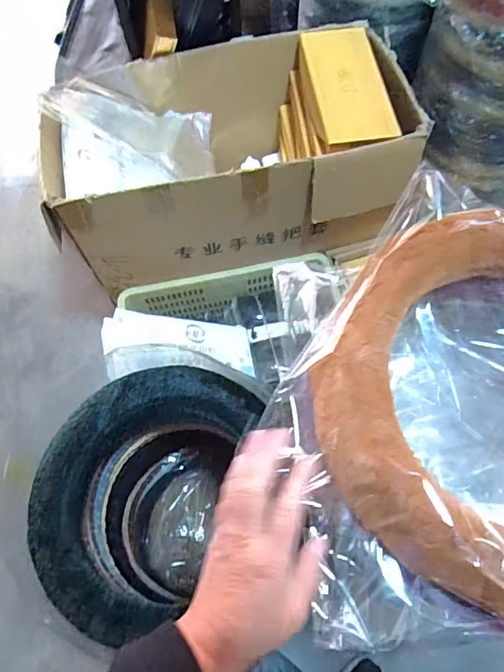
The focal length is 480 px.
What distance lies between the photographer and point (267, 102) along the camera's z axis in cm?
127.2

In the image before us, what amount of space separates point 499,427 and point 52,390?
1.164m

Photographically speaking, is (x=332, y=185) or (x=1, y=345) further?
(x=1, y=345)

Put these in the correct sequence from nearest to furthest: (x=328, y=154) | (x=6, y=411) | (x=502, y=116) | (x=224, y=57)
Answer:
(x=328, y=154)
(x=502, y=116)
(x=224, y=57)
(x=6, y=411)

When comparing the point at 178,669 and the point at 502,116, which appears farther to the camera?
the point at 502,116

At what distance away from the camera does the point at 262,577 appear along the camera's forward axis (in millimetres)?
320

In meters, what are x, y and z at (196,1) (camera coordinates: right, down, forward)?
(-0.120, -0.723, 1.046)

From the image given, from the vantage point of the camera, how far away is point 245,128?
1.298 meters

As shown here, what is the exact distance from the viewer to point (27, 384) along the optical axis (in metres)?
1.338

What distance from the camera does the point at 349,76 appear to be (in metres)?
0.972

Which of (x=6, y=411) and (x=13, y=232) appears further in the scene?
(x=13, y=232)

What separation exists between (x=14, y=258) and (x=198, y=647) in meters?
1.452

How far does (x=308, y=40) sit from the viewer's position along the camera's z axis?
3.366ft

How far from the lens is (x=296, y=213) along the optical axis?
1.028m

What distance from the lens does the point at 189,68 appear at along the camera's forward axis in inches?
43.32

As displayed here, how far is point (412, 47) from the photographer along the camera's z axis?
111.8 centimetres

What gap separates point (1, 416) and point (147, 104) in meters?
0.922

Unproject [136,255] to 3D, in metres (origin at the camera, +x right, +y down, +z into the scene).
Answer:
(-0.254, -0.177, 1.063)

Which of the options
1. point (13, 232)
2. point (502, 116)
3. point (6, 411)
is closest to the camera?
point (502, 116)

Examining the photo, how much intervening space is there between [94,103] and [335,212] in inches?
21.94

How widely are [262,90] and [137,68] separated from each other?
1.094 ft

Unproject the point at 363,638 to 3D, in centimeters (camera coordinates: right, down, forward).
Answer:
(8.4, 23.0, 36.7)

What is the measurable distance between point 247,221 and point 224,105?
391mm
